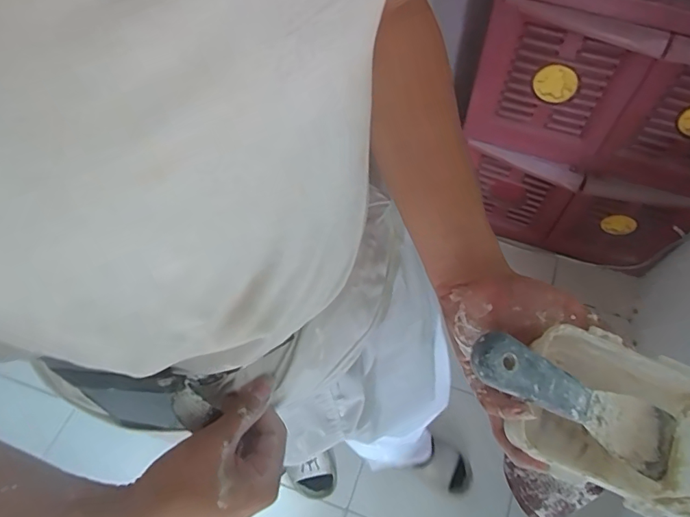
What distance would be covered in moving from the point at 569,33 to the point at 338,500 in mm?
1197

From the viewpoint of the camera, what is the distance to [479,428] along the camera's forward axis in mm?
1269

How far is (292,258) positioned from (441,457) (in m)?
1.08

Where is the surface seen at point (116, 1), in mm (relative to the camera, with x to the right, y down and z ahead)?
(-65, -74, 145)

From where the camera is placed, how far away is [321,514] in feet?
3.91

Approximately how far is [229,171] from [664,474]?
0.37 m

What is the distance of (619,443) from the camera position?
319 mm

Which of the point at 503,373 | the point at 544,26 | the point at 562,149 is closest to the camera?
the point at 503,373

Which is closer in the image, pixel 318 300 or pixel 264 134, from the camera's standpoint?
pixel 264 134

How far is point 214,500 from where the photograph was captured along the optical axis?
1.027 feet

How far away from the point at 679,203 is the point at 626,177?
15.7 cm

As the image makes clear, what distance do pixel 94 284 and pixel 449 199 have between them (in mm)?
245

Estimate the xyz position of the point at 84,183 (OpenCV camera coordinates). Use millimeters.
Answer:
(-87, -25, 168)

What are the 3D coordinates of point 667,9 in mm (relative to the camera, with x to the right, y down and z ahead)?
(588, -452, 825)

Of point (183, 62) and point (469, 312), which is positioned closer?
point (183, 62)

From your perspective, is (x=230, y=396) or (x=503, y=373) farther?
(x=230, y=396)

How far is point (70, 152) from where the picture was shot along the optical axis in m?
0.16

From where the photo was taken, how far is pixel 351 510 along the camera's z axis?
3.881ft

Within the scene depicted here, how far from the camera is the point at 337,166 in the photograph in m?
0.27

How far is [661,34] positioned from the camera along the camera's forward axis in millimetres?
846

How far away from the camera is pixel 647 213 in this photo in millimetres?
1220

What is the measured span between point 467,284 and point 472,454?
1.05 meters

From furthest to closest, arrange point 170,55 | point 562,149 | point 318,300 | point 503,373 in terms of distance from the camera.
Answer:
point 562,149
point 318,300
point 503,373
point 170,55
